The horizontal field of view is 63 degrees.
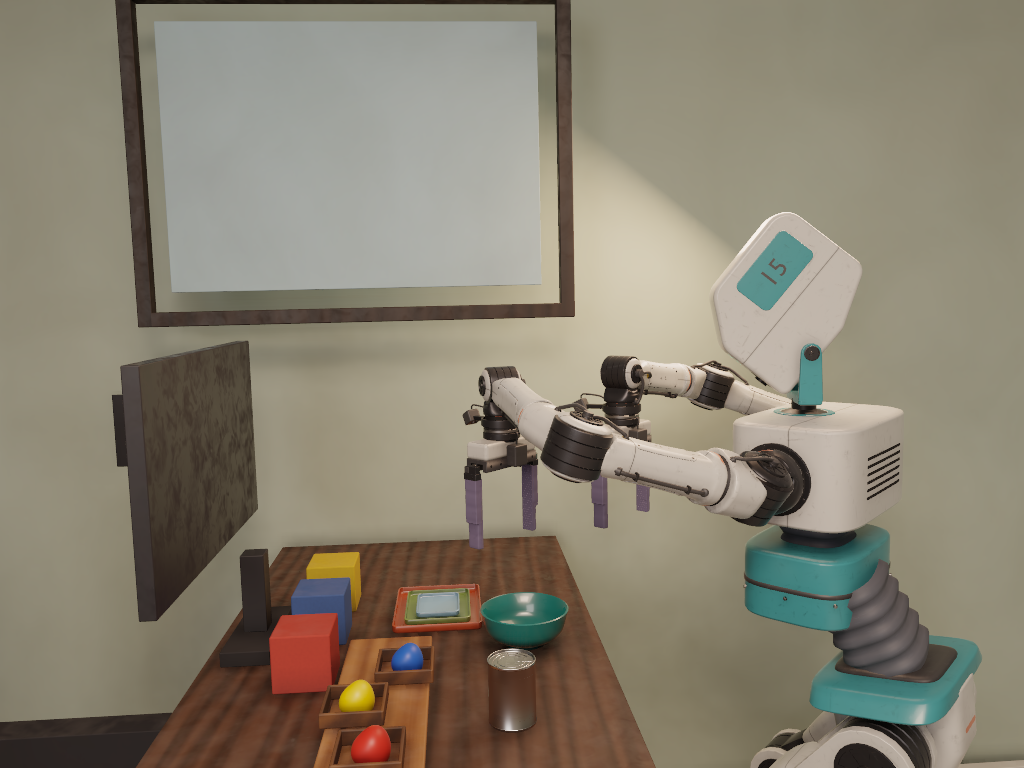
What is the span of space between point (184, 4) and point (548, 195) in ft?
3.00

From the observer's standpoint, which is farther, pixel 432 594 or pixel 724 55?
pixel 724 55

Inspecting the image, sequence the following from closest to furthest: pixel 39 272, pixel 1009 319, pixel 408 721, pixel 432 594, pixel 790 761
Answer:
pixel 408 721 < pixel 790 761 < pixel 432 594 < pixel 39 272 < pixel 1009 319

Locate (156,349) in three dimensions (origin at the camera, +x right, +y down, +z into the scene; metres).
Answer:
(-0.824, -0.080, 1.935)

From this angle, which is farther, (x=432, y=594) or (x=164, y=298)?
(x=164, y=298)

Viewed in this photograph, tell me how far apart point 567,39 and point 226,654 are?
133.9 centimetres

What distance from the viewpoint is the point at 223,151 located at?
5.592 feet

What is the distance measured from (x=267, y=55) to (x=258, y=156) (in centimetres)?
20.2

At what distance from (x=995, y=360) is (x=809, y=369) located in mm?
984

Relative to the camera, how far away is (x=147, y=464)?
111.7 cm

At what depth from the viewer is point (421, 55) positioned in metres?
1.71

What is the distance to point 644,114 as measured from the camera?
195.9 centimetres

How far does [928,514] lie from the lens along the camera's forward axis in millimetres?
2116

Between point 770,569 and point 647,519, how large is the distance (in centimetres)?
68.9

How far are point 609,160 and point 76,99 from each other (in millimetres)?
1211

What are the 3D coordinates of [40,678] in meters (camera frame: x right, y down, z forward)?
(-1.128, 0.704, 1.997)

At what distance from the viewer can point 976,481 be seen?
2115 mm

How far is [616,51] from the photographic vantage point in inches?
76.33

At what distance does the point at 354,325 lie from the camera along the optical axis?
196.2 cm

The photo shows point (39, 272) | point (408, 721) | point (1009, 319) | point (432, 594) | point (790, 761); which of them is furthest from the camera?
point (1009, 319)

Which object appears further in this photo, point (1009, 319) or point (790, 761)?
point (1009, 319)

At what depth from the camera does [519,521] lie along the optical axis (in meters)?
2.04

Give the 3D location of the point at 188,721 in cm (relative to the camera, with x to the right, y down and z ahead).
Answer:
(-45.9, 47.8, 118.4)
